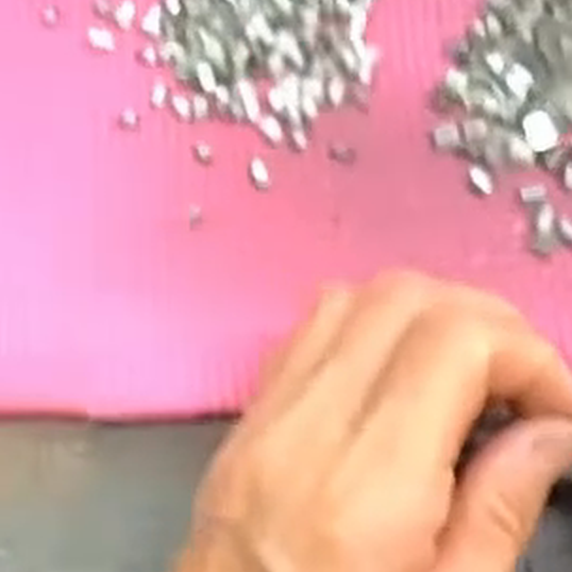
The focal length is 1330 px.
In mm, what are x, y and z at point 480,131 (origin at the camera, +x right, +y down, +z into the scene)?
(52, -41, 352)

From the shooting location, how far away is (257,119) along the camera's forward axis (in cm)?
35.6

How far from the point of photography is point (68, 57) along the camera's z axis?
0.366 metres

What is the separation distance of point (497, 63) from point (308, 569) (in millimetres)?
161

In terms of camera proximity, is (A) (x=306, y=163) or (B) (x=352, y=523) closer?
(B) (x=352, y=523)

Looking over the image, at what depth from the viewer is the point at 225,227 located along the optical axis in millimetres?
348

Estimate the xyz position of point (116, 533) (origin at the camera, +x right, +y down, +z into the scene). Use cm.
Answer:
(-4.2, 6.1, 33.4)

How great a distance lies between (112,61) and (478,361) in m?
0.150

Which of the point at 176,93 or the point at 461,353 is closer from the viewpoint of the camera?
the point at 461,353

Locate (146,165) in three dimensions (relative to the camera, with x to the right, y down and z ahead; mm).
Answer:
(-37, -32, 354)

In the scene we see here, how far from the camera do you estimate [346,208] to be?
349 millimetres

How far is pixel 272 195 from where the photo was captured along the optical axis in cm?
35.0

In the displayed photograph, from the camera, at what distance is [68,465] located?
339 mm

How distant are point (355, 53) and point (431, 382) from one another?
0.128 metres

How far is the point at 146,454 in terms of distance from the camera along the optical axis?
339 millimetres

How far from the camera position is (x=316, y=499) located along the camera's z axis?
25.6cm

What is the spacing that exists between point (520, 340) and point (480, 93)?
3.95 inches

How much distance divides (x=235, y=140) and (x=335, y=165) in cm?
2.7

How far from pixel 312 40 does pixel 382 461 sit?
14.6 cm

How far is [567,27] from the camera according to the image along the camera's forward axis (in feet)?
1.173

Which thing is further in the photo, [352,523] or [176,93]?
[176,93]
